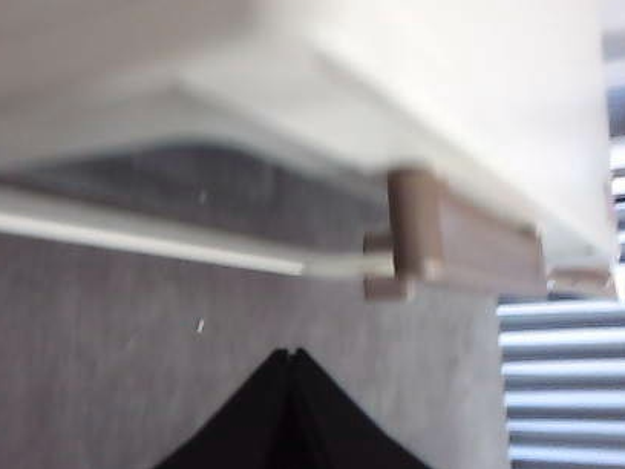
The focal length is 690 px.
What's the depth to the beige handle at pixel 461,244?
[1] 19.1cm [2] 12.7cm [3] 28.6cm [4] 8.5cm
1
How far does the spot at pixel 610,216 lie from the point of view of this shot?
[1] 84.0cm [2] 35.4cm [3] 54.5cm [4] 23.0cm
2
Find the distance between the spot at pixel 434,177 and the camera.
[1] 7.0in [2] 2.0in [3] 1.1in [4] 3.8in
1
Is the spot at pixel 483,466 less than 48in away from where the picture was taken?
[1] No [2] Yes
2
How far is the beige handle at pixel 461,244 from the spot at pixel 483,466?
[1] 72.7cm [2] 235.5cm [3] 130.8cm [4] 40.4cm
1
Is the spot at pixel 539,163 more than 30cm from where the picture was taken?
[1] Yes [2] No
2
